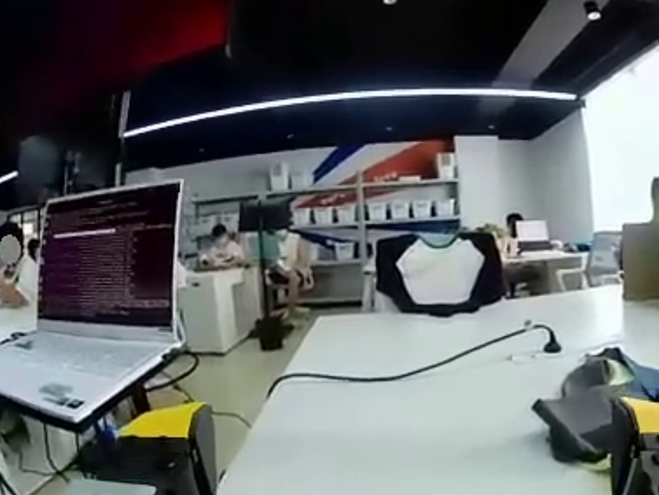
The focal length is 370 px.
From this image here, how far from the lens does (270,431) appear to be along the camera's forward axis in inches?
18.18

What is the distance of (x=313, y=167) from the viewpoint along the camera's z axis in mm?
5498

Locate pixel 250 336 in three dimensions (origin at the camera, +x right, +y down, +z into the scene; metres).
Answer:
(-0.892, 0.959, 3.897)

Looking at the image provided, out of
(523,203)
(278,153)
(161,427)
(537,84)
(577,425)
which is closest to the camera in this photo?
(161,427)

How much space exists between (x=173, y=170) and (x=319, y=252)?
9.781ft

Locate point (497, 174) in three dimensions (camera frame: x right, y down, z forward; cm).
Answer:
(249.5, -112.8, 502.9)

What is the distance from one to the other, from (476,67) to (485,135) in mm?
1770

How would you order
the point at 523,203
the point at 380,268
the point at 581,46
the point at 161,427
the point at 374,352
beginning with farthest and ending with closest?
the point at 523,203
the point at 581,46
the point at 380,268
the point at 374,352
the point at 161,427

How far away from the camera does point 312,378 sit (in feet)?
2.153

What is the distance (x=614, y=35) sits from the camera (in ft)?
7.384

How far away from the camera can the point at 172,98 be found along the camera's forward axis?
4124 millimetres

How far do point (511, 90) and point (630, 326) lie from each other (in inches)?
143.08

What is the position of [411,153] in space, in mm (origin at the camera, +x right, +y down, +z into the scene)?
(1201, -1425, 5280)

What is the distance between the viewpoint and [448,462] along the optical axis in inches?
13.25

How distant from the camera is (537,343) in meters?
0.675

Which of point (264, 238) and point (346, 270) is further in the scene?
point (346, 270)

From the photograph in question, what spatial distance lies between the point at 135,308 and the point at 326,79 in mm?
4076

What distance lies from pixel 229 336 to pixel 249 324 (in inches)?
18.58

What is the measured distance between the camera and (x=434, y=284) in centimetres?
125.5

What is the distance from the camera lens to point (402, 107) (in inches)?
188.55

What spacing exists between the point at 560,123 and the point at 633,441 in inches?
216.37

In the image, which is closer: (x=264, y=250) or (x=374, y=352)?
(x=374, y=352)
